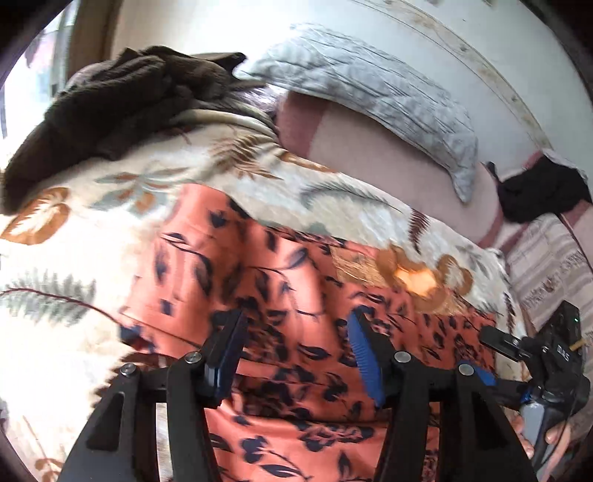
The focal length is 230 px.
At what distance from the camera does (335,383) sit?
0.615 ft

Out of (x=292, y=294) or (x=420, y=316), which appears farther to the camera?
(x=420, y=316)

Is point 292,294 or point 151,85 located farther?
point 151,85

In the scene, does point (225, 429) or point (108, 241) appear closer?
point (225, 429)

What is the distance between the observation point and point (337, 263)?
0.288 m

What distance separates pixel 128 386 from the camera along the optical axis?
5.6cm

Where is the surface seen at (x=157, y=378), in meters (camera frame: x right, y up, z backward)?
(-0.054, -0.049, -0.068)

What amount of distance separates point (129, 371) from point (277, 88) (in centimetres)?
64.9

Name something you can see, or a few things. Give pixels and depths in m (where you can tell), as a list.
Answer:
- grey pillow [371, 85]: 0.335 m
- dark brown fleece [104, 111]
- leaf-patterned blanket [74, 260]

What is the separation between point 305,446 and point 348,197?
39.5 centimetres

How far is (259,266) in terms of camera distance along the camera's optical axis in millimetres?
207

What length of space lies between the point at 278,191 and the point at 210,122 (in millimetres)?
230

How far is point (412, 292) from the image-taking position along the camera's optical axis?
30.4 centimetres

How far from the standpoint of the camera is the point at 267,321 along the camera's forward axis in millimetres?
188

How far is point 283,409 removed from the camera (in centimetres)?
15.4

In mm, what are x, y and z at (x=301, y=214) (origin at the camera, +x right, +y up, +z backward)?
(9, 61, -337)

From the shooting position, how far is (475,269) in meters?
0.449

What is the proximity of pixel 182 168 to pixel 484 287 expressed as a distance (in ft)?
2.238
